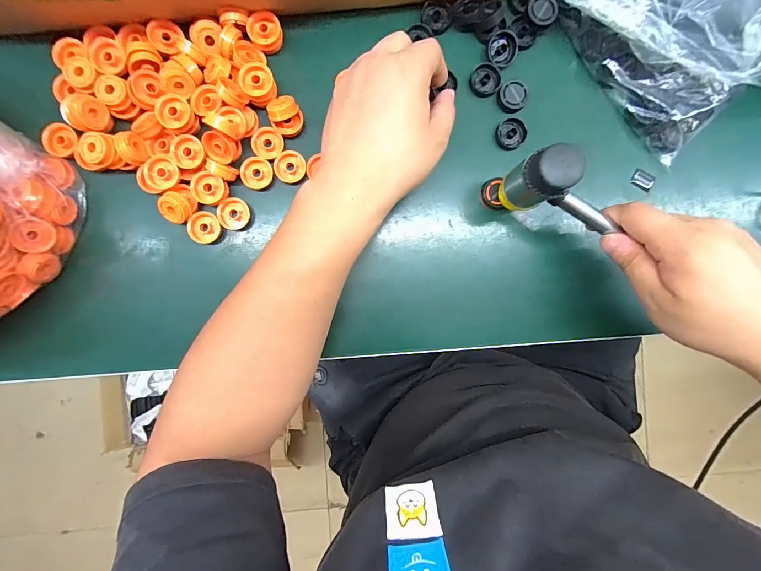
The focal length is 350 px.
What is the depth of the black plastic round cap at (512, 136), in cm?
30.9
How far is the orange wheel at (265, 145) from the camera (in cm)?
29.4
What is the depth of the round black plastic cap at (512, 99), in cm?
30.5
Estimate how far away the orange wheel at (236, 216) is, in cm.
29.5
